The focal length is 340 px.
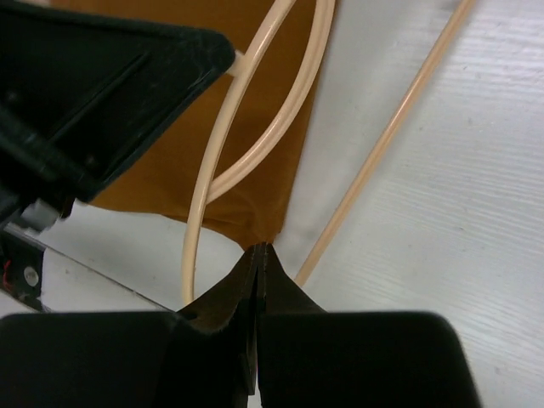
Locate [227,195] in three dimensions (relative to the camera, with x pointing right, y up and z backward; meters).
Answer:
(-0.041, 0.009, -0.301)

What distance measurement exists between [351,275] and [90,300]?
1.110 ft

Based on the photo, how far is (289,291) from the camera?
9.1 centimetres

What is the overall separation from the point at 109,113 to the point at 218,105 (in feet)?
0.548

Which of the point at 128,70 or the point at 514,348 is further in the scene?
the point at 514,348

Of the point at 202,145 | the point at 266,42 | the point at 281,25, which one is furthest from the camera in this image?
the point at 202,145

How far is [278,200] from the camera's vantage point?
288mm

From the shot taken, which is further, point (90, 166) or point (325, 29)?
point (325, 29)

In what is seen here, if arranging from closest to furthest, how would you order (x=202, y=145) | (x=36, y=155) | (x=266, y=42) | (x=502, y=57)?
(x=36, y=155), (x=266, y=42), (x=502, y=57), (x=202, y=145)

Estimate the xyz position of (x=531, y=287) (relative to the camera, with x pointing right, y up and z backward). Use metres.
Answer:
(0.181, -0.057, -0.233)

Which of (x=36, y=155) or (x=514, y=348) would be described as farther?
(x=514, y=348)

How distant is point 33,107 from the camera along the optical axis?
0.387 ft

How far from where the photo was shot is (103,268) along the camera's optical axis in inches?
16.11

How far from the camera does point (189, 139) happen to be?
306mm

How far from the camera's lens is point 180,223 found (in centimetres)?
35.1

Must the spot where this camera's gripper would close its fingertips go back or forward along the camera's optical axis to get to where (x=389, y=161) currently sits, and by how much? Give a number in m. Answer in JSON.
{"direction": "forward", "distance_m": 0.111}

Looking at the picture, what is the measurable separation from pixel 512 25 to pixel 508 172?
9.7 cm

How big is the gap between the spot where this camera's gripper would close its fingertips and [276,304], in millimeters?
69

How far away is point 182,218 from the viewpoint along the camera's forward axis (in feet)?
1.104

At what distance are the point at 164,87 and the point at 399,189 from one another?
19.0 centimetres

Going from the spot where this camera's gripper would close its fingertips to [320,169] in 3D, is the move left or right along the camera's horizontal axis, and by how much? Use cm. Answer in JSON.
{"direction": "right", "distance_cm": 4.5}

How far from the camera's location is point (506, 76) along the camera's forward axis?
0.223 metres

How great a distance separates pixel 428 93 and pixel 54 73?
231mm

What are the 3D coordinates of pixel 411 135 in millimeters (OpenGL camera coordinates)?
(104, 53, -251)

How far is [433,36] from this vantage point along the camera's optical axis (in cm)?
23.7

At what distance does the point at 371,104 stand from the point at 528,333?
0.202m

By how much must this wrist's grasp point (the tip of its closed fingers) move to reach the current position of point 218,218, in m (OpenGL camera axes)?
(-0.045, 0.008, -0.162)
